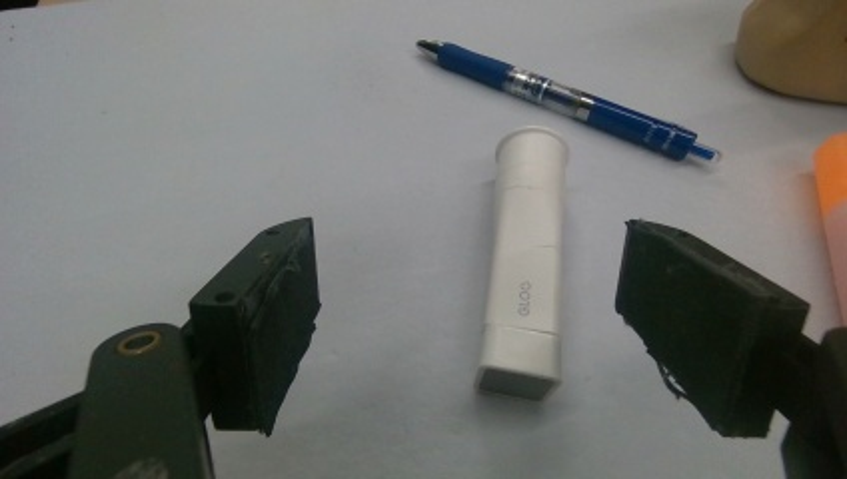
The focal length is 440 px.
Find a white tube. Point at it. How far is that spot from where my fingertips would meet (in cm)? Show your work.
Where the fingertips would meet: at (462, 247), depth ≈ 11.2 cm
White tube: at (524, 264), depth ≈ 12.3 cm
Ahead = object depth - fingertip depth = 12.3 - 11.2 = 1.1 cm
Right of the fingertips ≈ 1.9 cm
Down from the fingertips ≈ 0.5 cm
Total distance = sqrt(ahead^2 + right^2 + down^2) = sqrt(1.1^2 + 1.9^2 + 0.5^2) = 2.3 cm
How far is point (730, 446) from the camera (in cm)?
11.2
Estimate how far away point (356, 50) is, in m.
0.235
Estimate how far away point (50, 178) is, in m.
0.173
